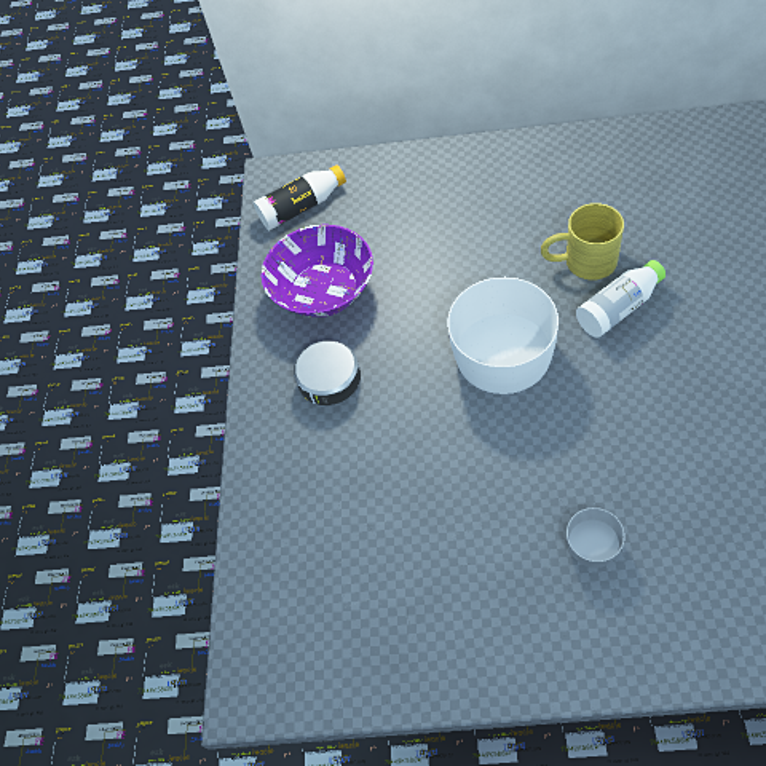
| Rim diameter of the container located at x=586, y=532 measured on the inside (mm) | 62 |
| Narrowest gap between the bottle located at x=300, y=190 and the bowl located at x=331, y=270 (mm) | 65 |
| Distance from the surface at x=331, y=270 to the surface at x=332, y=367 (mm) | 191 |
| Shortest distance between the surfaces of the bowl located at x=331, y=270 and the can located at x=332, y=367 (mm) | 37 |
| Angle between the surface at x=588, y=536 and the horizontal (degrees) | 0 |
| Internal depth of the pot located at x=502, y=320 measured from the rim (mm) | 71 |
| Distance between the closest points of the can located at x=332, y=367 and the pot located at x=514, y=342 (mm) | 124 |
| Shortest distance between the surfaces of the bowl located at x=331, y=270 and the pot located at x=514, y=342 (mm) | 131 |
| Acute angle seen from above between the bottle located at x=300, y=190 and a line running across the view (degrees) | 32 |
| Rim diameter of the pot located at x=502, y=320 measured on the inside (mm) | 136 |
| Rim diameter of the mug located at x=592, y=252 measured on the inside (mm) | 68 |
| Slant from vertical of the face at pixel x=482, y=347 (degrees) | 90 |
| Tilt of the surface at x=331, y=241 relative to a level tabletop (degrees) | 59 |
